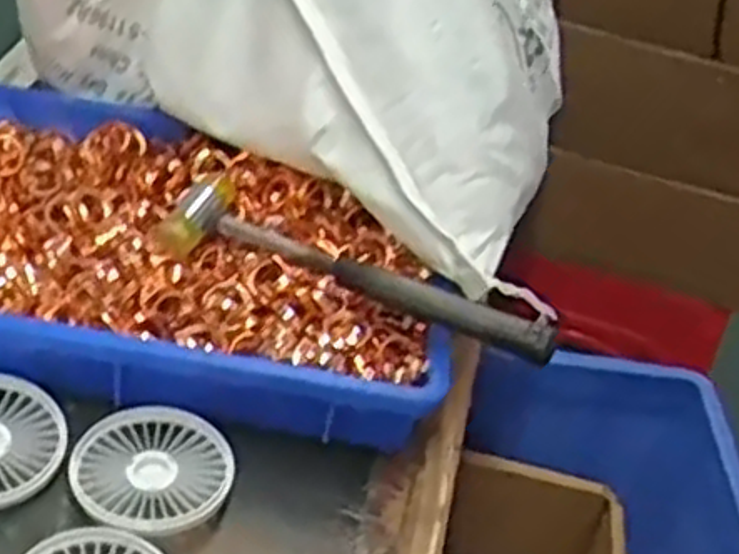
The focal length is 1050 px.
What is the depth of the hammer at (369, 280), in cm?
61.7
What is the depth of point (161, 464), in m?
0.570
